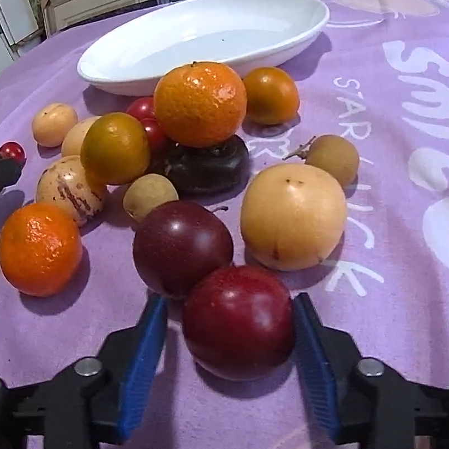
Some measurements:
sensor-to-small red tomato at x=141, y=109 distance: 21.5 centimeters
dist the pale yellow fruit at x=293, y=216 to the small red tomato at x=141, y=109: 14.2 centimeters
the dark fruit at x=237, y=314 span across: 3.5 centimeters
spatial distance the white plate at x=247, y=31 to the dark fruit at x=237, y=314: 33.5 centimeters
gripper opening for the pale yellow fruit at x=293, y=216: 4.1 centimeters
